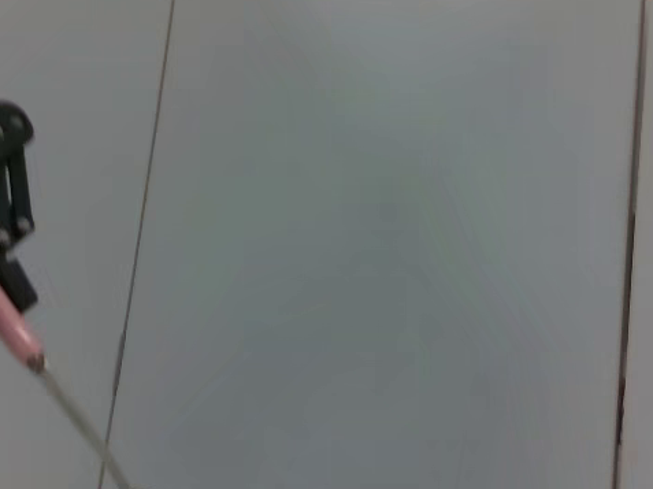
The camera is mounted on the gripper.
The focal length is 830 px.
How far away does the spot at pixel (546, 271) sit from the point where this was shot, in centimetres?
58.2
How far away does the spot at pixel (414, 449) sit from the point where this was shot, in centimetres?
59.3
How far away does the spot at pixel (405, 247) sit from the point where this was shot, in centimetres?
62.4
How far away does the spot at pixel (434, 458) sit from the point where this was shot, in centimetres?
58.7
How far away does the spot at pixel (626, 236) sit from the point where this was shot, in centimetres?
56.8
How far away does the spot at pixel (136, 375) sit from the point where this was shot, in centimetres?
68.8
